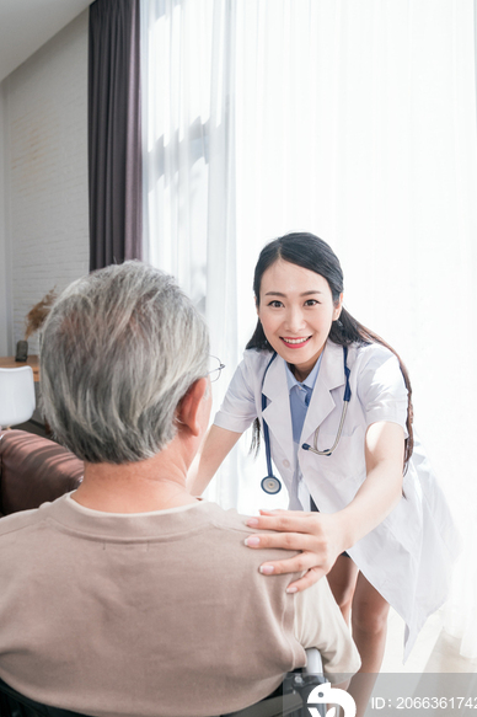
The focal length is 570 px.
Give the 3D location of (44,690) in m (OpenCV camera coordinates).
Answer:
(-0.23, 0.40, 0.67)

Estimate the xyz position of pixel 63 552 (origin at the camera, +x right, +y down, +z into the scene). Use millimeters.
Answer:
(-207, 230, 664)

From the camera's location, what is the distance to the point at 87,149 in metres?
4.72

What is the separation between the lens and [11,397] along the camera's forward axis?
388 centimetres

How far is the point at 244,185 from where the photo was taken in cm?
304

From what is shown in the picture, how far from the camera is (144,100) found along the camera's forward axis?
151 inches

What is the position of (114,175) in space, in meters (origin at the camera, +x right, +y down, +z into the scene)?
(-0.87, -1.29, 4.10)

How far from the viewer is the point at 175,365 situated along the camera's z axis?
0.71 metres

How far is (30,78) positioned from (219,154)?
3.71 meters

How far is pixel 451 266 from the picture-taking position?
215cm

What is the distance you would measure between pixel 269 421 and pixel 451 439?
37.1 inches

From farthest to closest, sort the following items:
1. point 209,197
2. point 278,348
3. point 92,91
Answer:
point 92,91, point 209,197, point 278,348

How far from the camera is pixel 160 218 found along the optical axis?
3764 millimetres

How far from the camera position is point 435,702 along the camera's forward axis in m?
1.90

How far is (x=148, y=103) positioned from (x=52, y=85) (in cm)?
210

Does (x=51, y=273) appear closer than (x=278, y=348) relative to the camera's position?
No

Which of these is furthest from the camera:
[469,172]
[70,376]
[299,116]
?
[299,116]

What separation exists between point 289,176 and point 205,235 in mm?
798

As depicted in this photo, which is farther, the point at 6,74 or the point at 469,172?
the point at 6,74

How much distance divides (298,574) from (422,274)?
69.6 inches

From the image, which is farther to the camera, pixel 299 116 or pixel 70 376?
pixel 299 116

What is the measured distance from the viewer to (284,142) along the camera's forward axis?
9.09 ft

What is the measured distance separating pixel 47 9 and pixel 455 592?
4.75 meters
